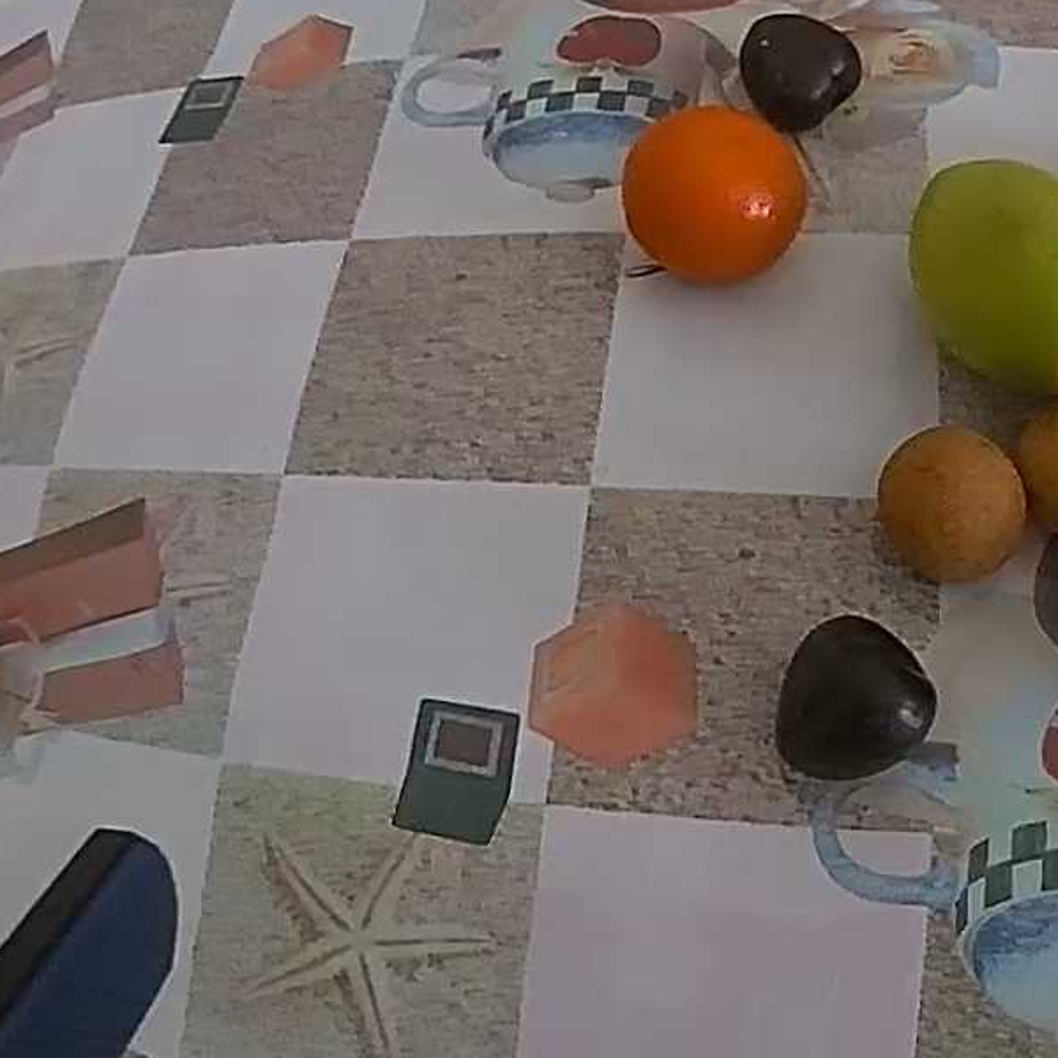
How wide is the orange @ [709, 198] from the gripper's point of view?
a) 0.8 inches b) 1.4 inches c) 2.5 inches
b
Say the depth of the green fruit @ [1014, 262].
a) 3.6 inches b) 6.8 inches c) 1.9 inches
b
